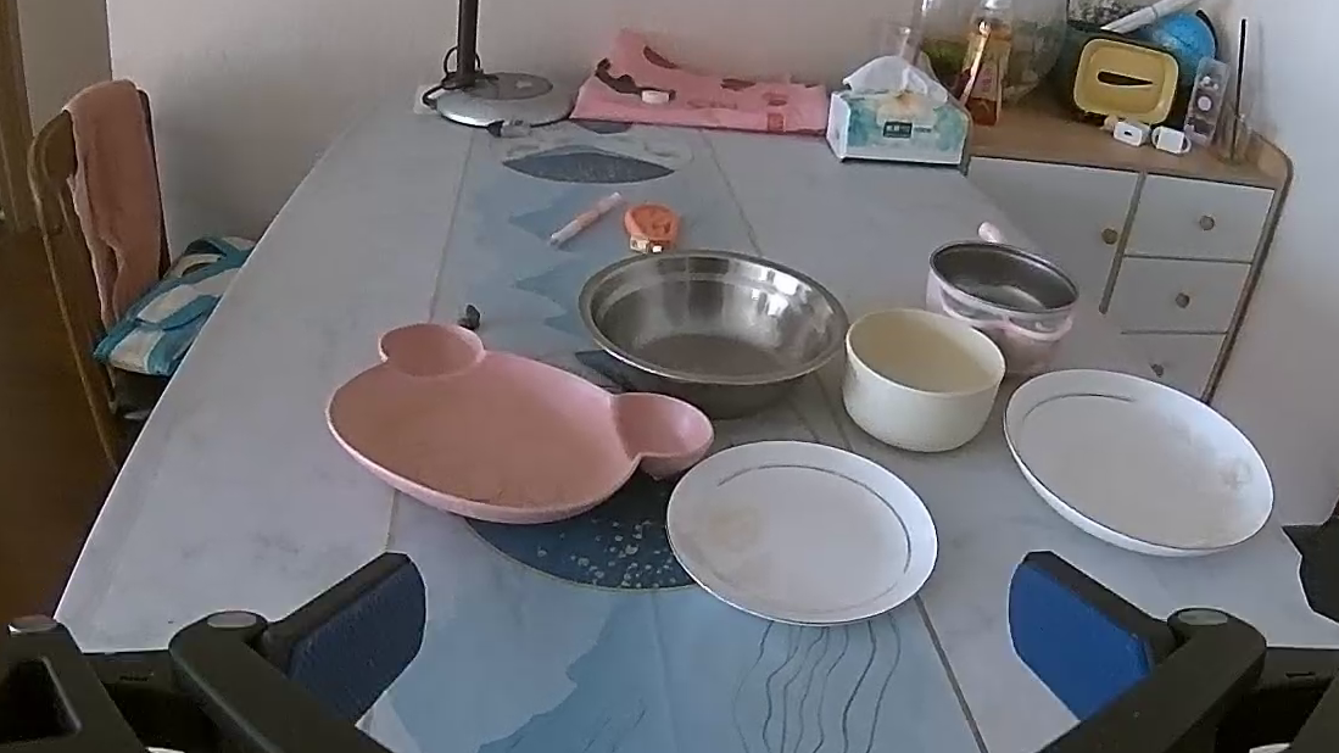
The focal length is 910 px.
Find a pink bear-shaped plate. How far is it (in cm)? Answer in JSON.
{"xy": [517, 433], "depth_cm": 55.9}
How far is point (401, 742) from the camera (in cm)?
36.8
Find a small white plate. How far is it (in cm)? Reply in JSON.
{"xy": [801, 529], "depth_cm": 52.4}
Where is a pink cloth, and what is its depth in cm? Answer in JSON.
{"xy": [692, 93], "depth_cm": 128.6}
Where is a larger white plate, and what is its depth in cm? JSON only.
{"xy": [1137, 456], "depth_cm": 61.4}
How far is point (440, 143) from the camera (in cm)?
104.2
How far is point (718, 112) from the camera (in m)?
1.17
